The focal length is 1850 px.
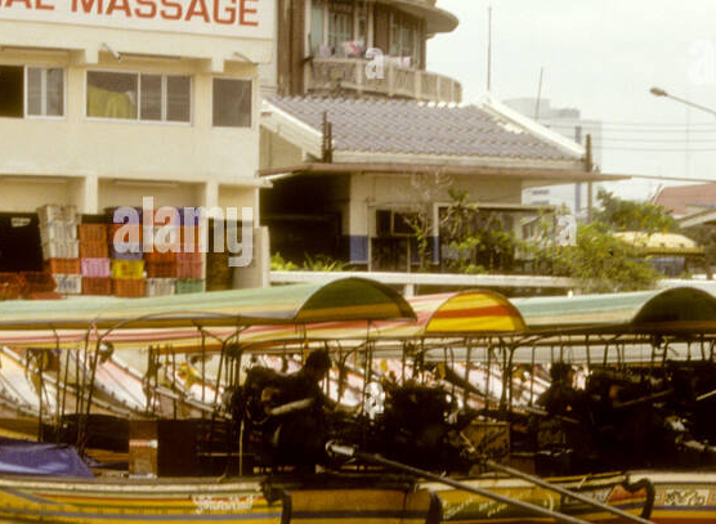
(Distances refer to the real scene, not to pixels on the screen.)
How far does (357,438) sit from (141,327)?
234cm

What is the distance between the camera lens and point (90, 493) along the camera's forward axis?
15.4 meters

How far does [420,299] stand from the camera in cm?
1602

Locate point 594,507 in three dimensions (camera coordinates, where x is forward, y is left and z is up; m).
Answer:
(14.65, -1.84, -1.92)

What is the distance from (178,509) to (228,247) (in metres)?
14.6

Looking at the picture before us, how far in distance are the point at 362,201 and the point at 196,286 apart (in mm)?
6054

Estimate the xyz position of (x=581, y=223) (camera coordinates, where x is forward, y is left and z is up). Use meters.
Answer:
(35.00, -4.14, 0.72)

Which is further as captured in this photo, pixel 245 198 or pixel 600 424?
pixel 245 198

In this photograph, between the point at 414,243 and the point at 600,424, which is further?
the point at 414,243

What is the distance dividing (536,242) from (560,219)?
3.51 metres

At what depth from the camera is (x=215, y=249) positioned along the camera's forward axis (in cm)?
2922

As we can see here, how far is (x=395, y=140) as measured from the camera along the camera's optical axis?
34.9m

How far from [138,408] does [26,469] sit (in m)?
4.93

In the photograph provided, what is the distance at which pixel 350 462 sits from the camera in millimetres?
15014

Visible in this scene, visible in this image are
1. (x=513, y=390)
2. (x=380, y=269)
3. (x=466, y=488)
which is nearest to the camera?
(x=466, y=488)

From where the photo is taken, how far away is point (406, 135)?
35507 mm

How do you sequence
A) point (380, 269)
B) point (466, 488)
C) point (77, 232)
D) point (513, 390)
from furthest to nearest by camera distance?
point (380, 269) → point (77, 232) → point (513, 390) → point (466, 488)

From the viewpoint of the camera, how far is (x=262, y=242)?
29168mm

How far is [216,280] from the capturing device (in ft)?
95.9

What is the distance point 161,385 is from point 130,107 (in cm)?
855

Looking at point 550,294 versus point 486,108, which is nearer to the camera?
point 550,294

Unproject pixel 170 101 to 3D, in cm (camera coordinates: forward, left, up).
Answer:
(2950, 299, 258)

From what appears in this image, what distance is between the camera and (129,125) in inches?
1139
